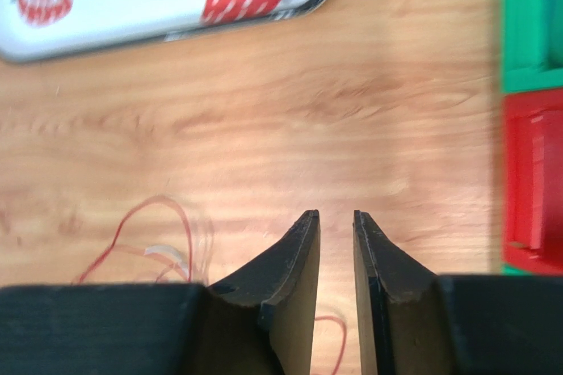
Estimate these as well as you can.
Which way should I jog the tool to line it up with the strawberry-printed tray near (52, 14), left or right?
left

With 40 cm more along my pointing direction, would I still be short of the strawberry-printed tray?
No

